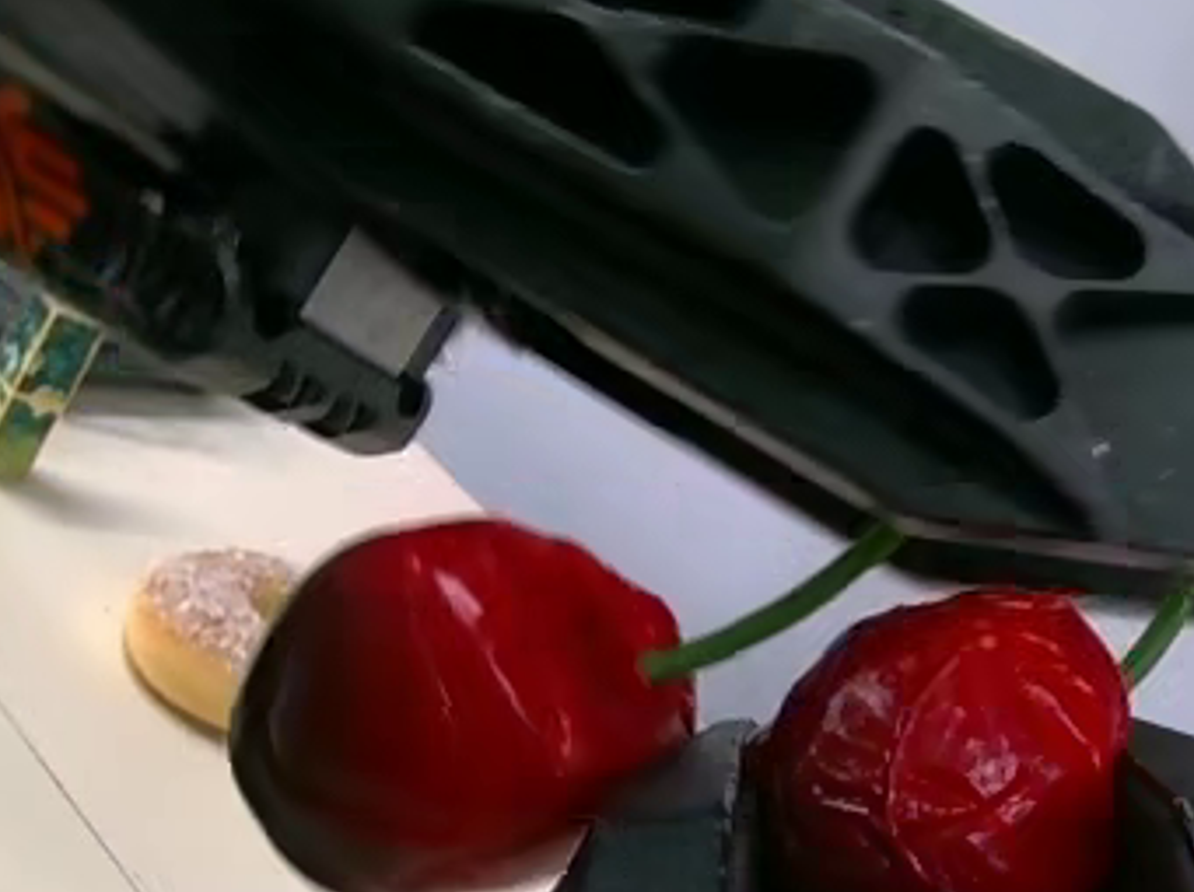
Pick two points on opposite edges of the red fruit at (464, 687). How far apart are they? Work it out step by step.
Real span ≈ 2.9 cm
Opposite edges: (285, 855), (597, 564)
Span in the image = √((597 − 285)² + (855 − 564)²) = 427 px
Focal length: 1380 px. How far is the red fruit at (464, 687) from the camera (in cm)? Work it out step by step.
Depth = focal length × real span / span in the image = 1380 × 2.9 / 427 = 9.4 cm
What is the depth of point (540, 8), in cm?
7.4
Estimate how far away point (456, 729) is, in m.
0.09
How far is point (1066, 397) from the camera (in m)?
0.08
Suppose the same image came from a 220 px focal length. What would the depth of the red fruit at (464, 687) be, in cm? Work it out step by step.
Depth = focal length × real span / span in the image = 220 × 2.9 / 427 = 1.5 cm
